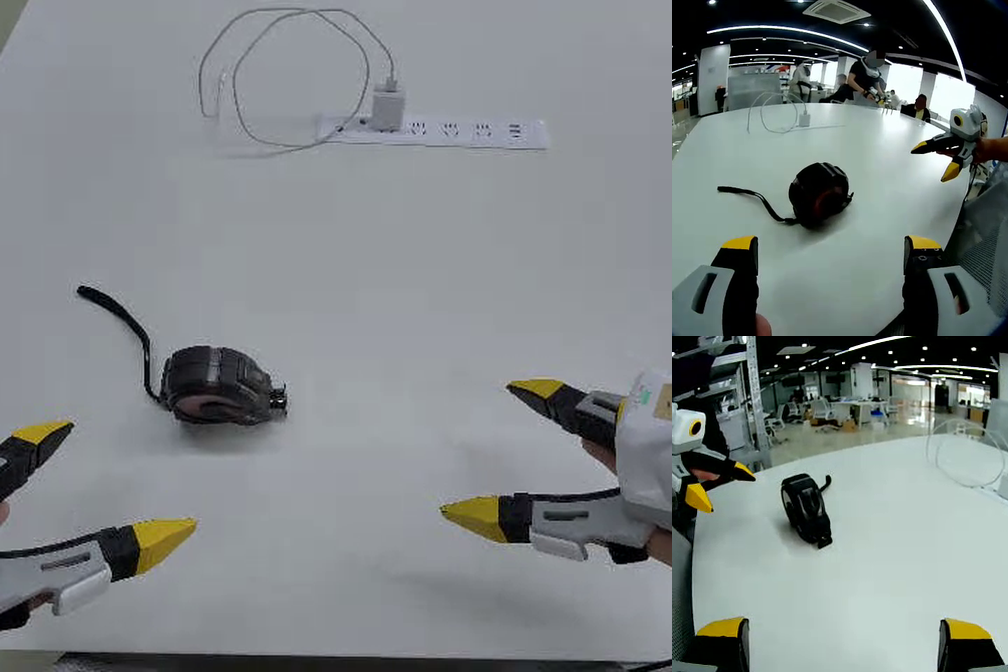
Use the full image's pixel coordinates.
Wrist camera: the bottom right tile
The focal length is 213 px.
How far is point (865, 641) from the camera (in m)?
0.171
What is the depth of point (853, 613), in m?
0.198
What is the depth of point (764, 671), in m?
0.144
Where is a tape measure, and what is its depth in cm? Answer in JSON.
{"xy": [805, 507], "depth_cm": 28.8}
